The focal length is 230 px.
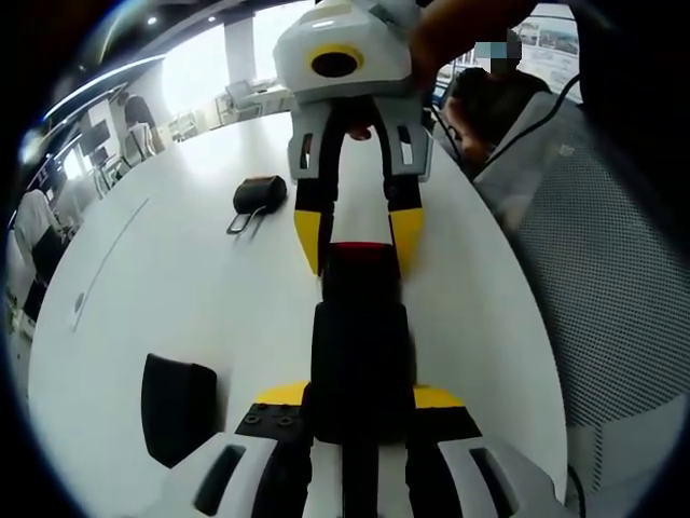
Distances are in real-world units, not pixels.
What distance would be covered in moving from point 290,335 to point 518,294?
0.602ft

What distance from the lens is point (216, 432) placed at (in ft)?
0.315

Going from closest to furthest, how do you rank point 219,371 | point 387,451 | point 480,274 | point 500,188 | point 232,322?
point 387,451 → point 219,371 → point 232,322 → point 480,274 → point 500,188

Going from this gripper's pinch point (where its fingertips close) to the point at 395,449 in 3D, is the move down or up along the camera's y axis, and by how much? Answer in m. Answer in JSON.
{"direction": "down", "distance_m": 0.038}

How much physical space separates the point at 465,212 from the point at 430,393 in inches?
7.87

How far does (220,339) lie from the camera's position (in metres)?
0.138

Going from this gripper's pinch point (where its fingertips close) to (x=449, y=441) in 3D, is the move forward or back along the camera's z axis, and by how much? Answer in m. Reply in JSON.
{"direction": "back", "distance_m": 0.060}

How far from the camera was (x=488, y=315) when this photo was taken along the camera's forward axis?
0.485ft

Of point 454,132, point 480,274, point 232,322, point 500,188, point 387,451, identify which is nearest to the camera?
point 387,451

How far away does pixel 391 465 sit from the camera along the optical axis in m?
0.092

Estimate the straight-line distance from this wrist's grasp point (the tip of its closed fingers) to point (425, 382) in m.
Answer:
0.040

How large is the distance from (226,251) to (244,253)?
20 mm

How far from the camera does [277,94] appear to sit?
53.36 inches

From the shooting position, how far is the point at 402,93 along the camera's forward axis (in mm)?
114

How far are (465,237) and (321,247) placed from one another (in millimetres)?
134

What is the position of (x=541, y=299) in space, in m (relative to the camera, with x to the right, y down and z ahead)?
(0.182, 0.023, 0.167)

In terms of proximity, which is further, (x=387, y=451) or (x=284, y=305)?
(x=284, y=305)

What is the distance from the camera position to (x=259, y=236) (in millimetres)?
199

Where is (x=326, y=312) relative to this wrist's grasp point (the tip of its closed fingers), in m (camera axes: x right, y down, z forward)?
(-0.019, -0.039, 0.003)

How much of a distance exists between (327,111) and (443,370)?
0.625 feet

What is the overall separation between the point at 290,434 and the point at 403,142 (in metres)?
0.169

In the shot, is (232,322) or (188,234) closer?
(232,322)

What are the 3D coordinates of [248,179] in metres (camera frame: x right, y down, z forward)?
(-0.118, -0.106, 0.217)

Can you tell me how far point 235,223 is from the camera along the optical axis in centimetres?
21.3

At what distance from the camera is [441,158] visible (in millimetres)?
310

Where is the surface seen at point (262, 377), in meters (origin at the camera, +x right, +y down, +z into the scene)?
(-0.058, 0.063, 0.124)

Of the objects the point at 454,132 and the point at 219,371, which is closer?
the point at 219,371
